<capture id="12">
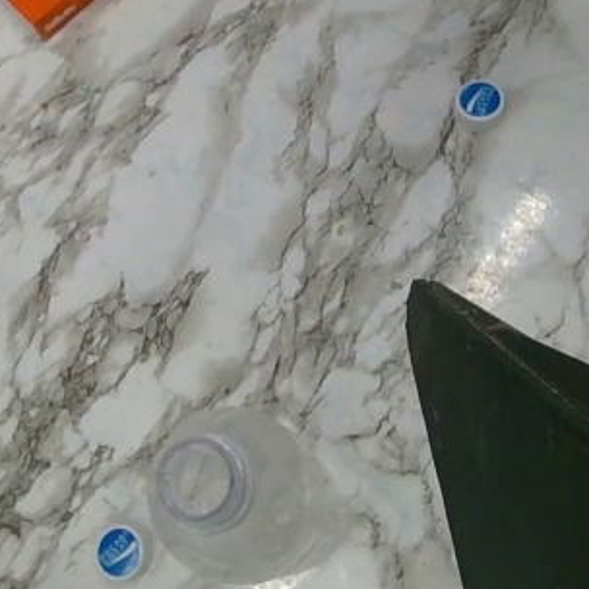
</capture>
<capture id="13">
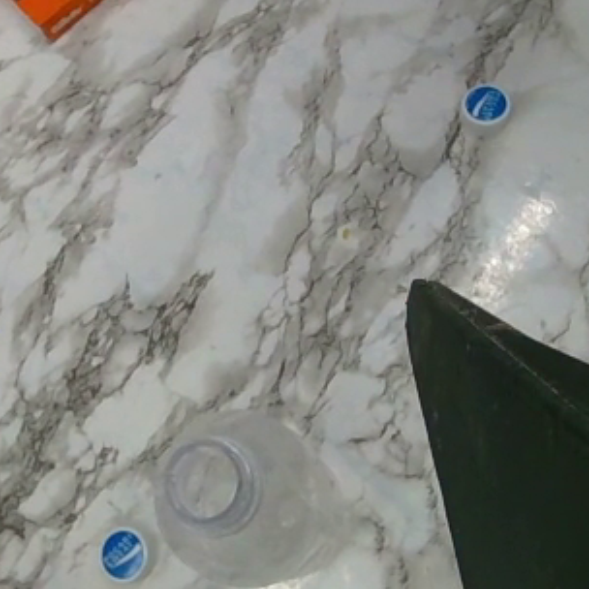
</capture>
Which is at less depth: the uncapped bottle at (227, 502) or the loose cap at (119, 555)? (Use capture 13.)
uncapped bottle

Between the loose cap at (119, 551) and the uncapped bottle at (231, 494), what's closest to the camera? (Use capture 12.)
uncapped bottle

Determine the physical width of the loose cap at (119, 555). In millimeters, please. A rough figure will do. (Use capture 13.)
28

